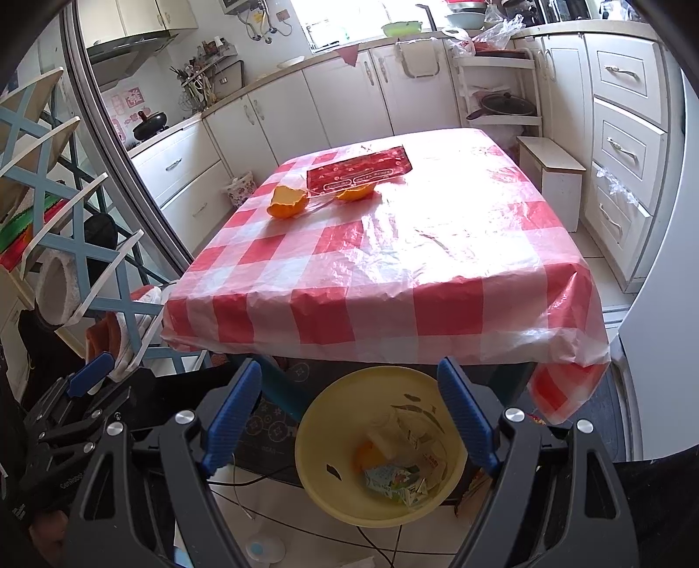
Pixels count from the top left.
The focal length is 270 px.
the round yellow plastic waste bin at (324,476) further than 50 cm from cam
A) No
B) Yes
A
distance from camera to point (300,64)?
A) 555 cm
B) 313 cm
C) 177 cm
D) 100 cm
D
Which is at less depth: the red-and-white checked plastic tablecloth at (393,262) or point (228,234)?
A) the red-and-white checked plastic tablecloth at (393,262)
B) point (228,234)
A
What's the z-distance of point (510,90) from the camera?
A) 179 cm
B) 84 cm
B
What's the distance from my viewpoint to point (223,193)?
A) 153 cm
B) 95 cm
A
